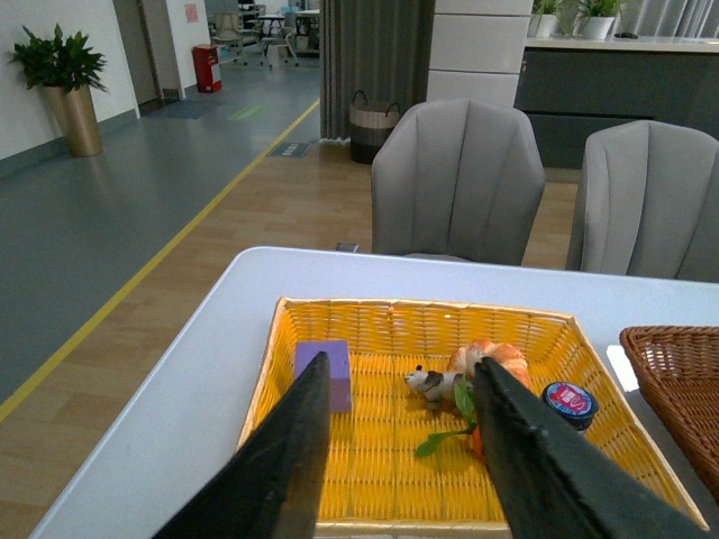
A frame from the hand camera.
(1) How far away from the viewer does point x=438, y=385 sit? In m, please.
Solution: about 0.499 m
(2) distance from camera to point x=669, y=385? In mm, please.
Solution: about 541 mm
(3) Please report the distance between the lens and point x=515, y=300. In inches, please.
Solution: about 28.6 in
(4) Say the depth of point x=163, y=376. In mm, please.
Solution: about 570 mm
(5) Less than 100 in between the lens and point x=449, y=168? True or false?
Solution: true
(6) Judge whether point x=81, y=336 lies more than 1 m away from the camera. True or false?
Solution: true
